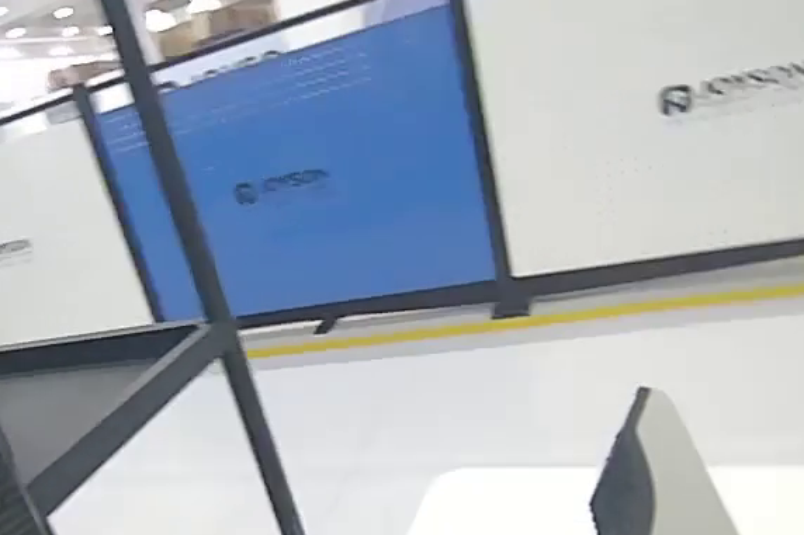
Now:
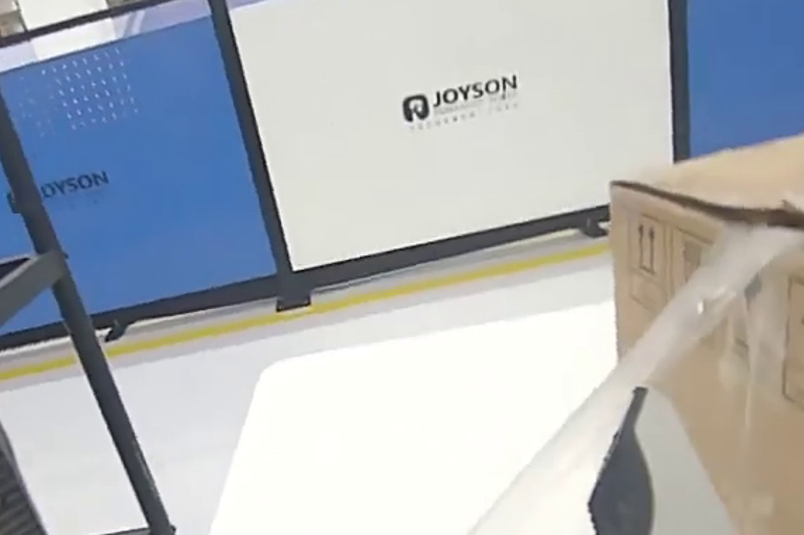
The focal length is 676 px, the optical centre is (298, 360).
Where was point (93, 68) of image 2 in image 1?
[323, 62]
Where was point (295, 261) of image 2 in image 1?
[517, 268]
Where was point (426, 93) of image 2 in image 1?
[691, 83]
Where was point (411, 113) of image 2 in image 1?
[669, 105]
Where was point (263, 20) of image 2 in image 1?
[505, 5]
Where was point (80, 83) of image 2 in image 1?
[310, 75]
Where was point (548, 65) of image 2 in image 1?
out of view
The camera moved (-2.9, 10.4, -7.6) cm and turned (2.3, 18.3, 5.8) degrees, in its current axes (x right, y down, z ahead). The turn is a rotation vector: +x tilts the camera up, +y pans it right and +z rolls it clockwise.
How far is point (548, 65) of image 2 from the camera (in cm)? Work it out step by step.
In image 1: out of view, so can't triangulate
Estimated depth ≈ 225.7 cm
